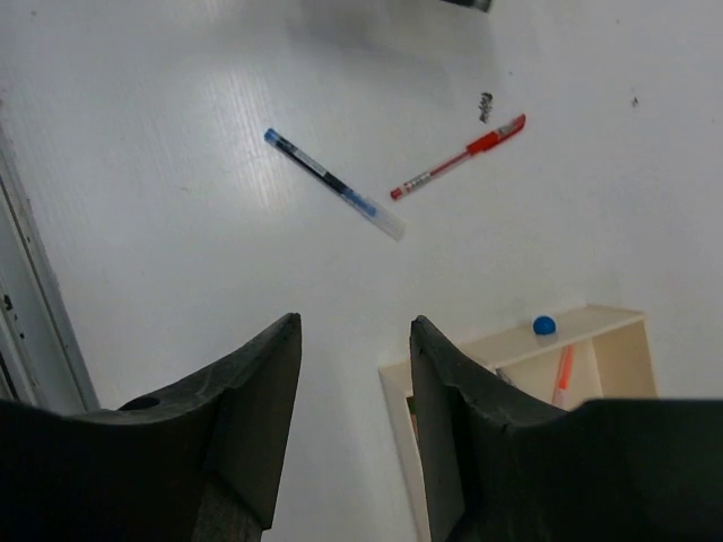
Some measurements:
pixel [207, 350] z distance from camera: 36.0 centimetres
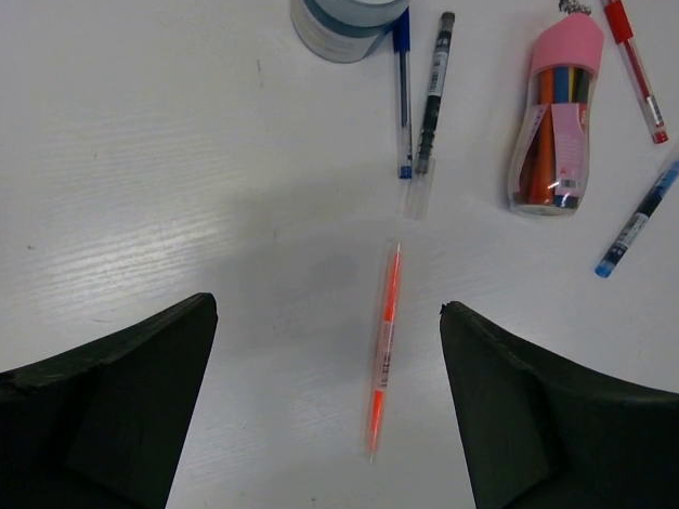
pixel [182, 133] z distance from camera: 25.8 centimetres
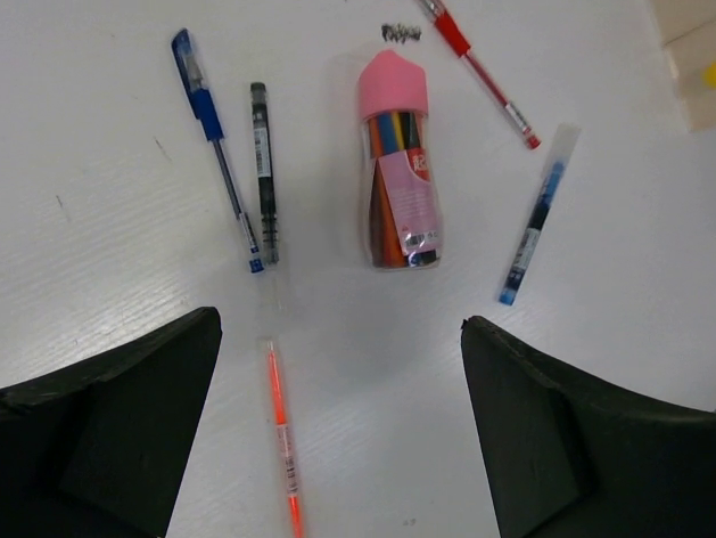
pixel [483, 296] z distance from camera: 32.0 centimetres
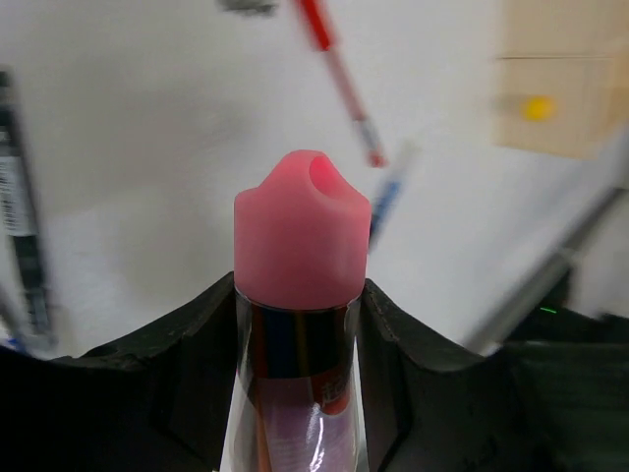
pixel [320, 36] z distance from camera: 21.0 centimetres
